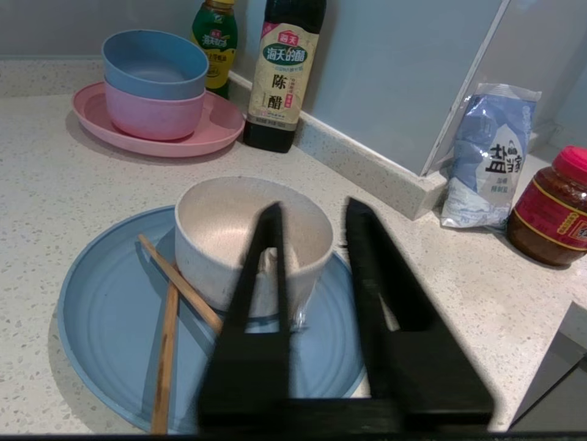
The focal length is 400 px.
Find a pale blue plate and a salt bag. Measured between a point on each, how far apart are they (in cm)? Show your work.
Pale blue plate: at (111, 331), depth: about 24.3 cm
Salt bag: at (487, 160), depth: about 42.6 cm
Offset across the image: about 35.4 cm
Depth offset = 42.6 - 24.3 = 18.3 cm
Total distance = sqrt(offset across the image^2 + depth offset^2) = sqrt(35.4^2 + 18.3^2) = 39.9 cm
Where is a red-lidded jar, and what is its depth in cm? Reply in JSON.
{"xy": [570, 205], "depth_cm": 39.1}
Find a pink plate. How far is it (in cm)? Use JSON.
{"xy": [209, 131], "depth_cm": 50.9}
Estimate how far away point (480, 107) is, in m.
0.422
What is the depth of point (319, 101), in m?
0.519
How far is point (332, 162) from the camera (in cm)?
51.4
